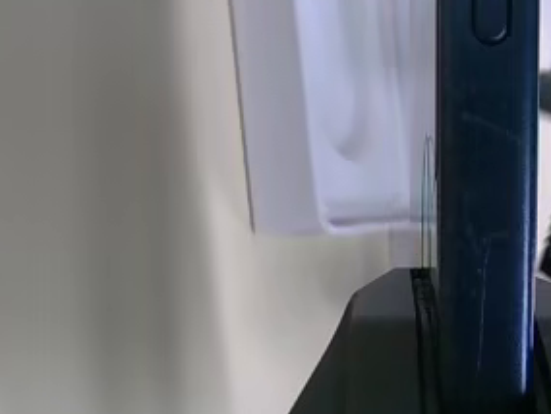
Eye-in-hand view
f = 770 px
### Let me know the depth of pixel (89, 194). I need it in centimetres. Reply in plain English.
The distance between the lens and pixel (89, 194) is 15.5 centimetres.

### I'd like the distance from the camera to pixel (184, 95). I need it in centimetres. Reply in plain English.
The distance between the lens and pixel (184, 95) is 18.5 centimetres.

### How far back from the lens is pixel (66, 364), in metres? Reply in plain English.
The z-distance from the camera to pixel (66, 364) is 0.146 metres.

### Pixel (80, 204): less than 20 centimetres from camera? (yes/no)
Yes

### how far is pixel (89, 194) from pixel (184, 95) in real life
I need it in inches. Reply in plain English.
Measured in 3D, the distance from pixel (184, 95) to pixel (89, 194) is 1.6 inches.

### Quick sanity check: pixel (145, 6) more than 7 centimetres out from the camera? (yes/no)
Yes

